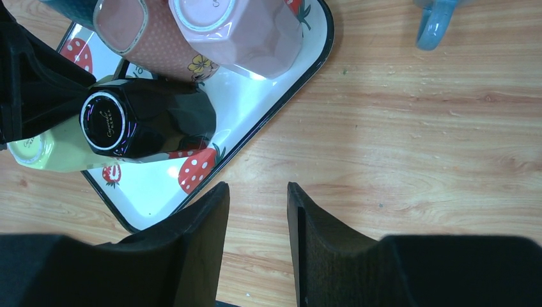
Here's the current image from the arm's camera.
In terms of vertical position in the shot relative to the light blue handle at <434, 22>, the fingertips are further down.
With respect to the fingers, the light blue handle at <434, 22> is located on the right.
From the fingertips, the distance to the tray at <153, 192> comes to 0.251 m.
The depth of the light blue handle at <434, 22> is 0.180 m.
